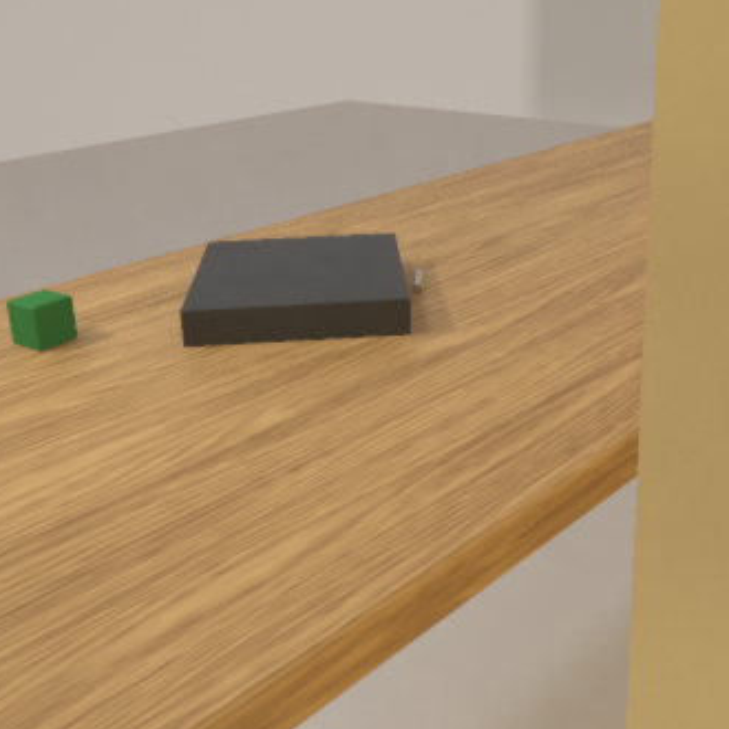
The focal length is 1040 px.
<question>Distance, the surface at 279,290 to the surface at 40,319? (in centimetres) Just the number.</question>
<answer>16</answer>
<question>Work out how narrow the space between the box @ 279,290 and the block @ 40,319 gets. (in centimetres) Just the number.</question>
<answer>8</answer>
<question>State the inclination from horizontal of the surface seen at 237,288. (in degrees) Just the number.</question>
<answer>0</answer>
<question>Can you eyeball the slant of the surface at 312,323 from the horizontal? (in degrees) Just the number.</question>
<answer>90</answer>
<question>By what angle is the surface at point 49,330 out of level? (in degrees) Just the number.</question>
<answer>89</answer>
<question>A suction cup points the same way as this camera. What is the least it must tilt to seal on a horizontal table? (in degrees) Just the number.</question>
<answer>68</answer>
